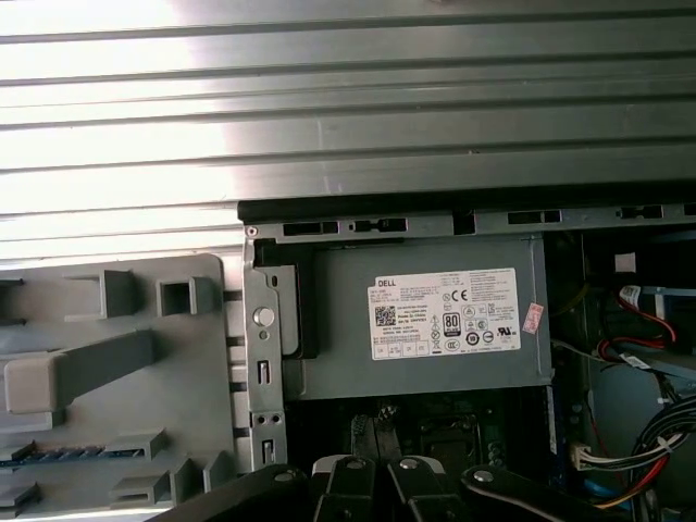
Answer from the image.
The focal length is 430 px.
The spot at pixel x=182, y=423 lies at roughly 37 centimetres from the camera.
The strip near x=65, y=455 lies at roughly 35 centimetres from the camera.
The spot at pixel x=253, y=482 lies at roughly 10 centimetres from the camera.
The spot at pixel x=123, y=393 lies at roughly 37 centimetres from the camera.
The spot at pixel x=514, y=247 lies at roughly 22 centimetres from the camera.
The spot at pixel x=575, y=58 lies at roughly 39 centimetres from the camera.
